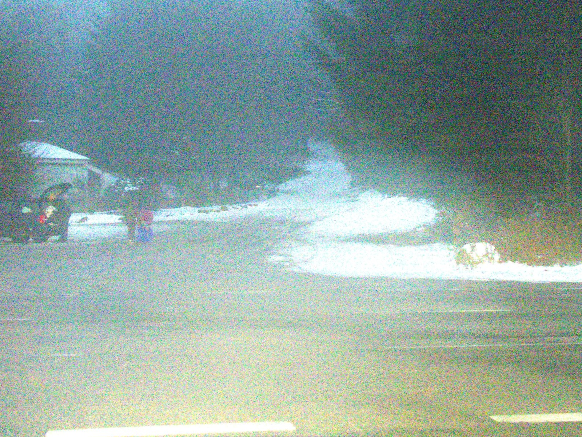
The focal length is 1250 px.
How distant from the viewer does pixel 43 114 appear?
49.2m

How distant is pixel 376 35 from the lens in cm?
4241

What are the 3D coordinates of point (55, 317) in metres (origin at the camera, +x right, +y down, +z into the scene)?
(-2.77, 1.16, 14.60)

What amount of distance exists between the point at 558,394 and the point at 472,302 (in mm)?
8102

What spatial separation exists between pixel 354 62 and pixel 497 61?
5.46m

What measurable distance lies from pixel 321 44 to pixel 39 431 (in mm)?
35586

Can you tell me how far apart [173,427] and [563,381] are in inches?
143

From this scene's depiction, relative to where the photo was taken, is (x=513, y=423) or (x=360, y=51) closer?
(x=513, y=423)

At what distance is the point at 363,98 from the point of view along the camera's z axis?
43.4 m

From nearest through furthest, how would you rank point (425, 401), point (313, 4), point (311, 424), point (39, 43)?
point (311, 424)
point (425, 401)
point (313, 4)
point (39, 43)

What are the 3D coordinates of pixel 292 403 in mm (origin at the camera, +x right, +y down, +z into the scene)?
(10, 1325, 8992)

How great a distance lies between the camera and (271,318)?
589 inches

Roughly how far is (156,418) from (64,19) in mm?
37254

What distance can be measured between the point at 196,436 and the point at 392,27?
36.8 meters

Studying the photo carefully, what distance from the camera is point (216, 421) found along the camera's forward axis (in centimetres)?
816

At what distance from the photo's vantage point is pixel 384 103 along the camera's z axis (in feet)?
143

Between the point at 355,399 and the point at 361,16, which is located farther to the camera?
the point at 361,16

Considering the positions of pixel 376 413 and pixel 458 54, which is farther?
pixel 458 54

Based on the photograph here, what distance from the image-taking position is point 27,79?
49.3 m

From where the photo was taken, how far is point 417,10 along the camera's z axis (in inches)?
1606

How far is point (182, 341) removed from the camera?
12.8m

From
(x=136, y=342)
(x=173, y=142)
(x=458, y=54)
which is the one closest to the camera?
(x=136, y=342)

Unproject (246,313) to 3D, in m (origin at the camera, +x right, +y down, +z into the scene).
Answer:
(-0.55, 1.15, 15.33)
